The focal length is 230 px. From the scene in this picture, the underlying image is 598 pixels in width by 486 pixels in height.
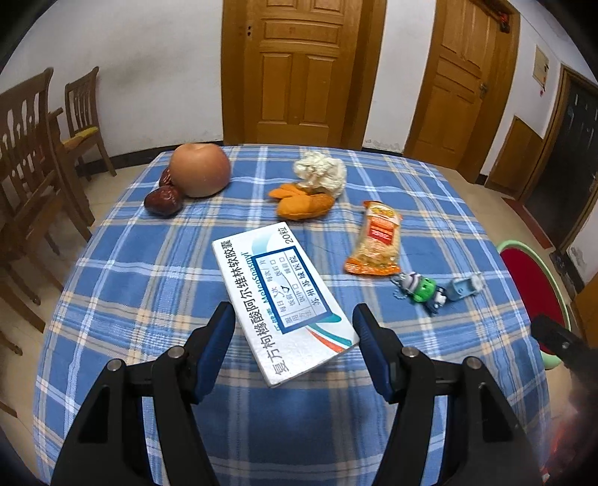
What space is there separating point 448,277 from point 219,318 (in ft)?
0.721

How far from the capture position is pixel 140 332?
141 millimetres

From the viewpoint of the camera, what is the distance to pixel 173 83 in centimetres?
103.9

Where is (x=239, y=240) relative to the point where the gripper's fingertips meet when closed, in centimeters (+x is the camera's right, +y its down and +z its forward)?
(-3.3, -3.9, 0.2)

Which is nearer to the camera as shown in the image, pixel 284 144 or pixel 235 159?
pixel 235 159

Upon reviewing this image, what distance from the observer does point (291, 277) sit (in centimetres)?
12.2

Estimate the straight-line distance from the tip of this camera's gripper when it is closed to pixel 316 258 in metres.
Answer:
0.082

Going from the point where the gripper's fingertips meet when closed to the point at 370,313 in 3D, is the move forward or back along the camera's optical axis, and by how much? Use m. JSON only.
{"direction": "back", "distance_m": 0.026}

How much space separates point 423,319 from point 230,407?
16.5 cm

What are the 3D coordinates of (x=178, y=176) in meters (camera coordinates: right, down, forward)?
(-0.133, -0.080, 0.225)

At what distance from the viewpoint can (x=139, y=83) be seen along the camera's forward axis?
0.958 meters

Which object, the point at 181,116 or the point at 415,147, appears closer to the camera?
the point at 181,116

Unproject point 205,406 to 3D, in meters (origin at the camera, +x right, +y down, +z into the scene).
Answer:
(-0.059, 0.103, 0.114)

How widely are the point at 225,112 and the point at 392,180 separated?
4.479ft

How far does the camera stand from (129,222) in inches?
8.81

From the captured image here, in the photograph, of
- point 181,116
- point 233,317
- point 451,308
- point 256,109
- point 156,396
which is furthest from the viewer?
point 256,109

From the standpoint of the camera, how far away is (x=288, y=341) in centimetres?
10.0

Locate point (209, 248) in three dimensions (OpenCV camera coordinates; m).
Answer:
(-0.081, 0.001, 0.206)

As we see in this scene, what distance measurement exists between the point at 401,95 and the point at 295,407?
1.723m

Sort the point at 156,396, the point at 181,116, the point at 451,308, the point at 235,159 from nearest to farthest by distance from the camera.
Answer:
1. the point at 156,396
2. the point at 451,308
3. the point at 235,159
4. the point at 181,116

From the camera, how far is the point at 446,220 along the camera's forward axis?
26.7 cm

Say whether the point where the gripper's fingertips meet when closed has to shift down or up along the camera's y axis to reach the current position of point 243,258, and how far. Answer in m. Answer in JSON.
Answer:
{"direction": "up", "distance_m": 0.029}

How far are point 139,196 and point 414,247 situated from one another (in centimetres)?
35.4

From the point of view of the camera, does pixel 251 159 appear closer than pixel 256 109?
Yes

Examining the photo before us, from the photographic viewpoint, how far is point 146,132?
1246 millimetres

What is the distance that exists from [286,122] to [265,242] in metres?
1.706

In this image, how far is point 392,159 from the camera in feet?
1.227
